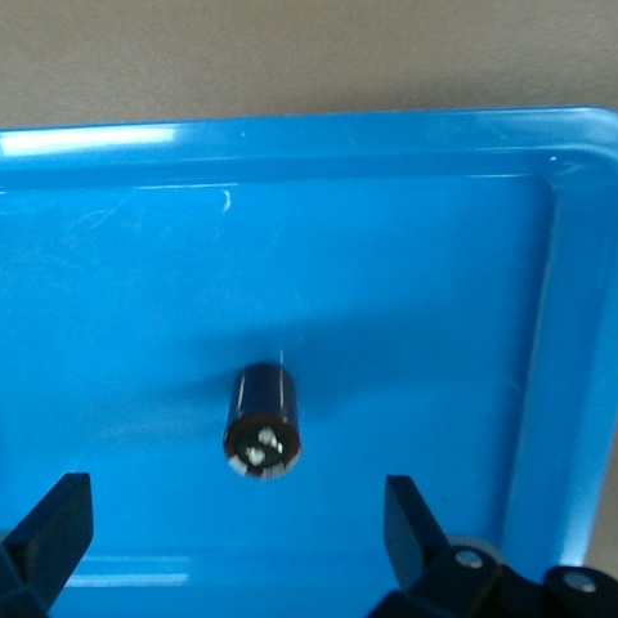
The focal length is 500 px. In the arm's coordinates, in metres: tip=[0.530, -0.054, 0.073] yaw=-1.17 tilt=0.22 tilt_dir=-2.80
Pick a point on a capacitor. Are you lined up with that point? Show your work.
Capacitor: pixel (264, 438)
Going straight down, the gripper lands at: (243, 451)
Error right in the image ≈ 0.008 m
Error up in the image ≈ 0.005 m
Image right, in the arm's axes = (cos(yaw), sin(yaw)) = (cos(-1.17), sin(-1.17)) = (0.390, -0.921)
Image up, in the arm's axes = (-sin(yaw), cos(yaw)) = (0.921, 0.390)
Move = error right × image right + error up × image up = 0.008 × (0.390, -0.921) + 0.005 × (0.921, 0.390) = (0.008, -0.005) m
Goal = tip + move = (0.530, -0.054) + (0.008, -0.005) = (0.538, -0.059) m
Length of the move = √(0.008² + (-0.005)²) = 0.009 m
Lined up (within 0.02 m)? 0.009 < 0.02, so yes
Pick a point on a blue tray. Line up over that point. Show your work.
Blue tray: pixel (48, 256)
Going straight down, the gripper lands at: (243, 451)
Error right in the image ≈ -0.086 m
Error up in the image ≈ 0.069 m
Image right, in the arm's axes = (cos(yaw), sin(yaw)) = (cos(-1.17), sin(-1.17)) = (0.390, -0.921)
Image up, in the arm's axes = (-sin(yaw), cos(yaw)) = (0.921, 0.390)
Move = error right × image right + error up × image up = -0.086 × (0.390, -0.921) + 0.069 × (0.921, 0.390) = (0.030, 0.106) m
Goal = tip + move = (0.530, -0.054) + (0.030, 0.106) = (0.560, 0.052) m
Length of the move = √(0.030² + 0.106²) = 0.110 m
Lined up before moving (within 0.02 m)? 0.110 ≥ 0.02, so no
